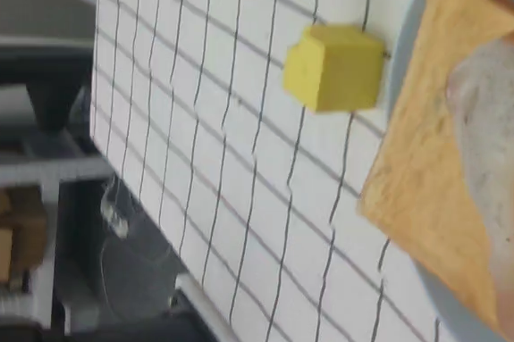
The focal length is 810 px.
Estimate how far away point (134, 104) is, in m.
0.742
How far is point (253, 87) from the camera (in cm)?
53.0
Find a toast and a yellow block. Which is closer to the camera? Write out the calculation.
Toast: at (416, 203), depth ≈ 32.5 cm
Yellow block: at (332, 71), depth ≈ 38.7 cm
Compare the depths: 32.5 < 38.7
Answer: toast
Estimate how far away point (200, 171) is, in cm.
61.2
